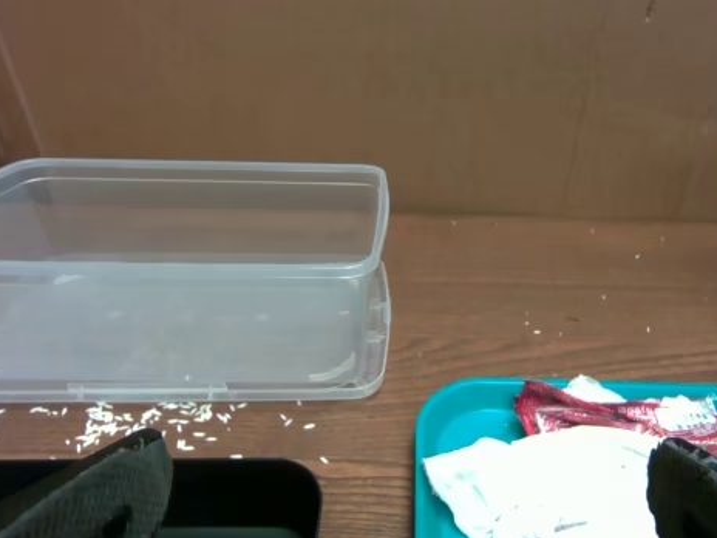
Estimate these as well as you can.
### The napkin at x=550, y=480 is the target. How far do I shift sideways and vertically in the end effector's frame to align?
The in-plane displacement from the gripper axis to the napkin at x=550, y=480 amounts to 7.1 cm to the right and 13.3 cm down.

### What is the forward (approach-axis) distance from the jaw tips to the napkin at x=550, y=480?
11.5 cm ahead.

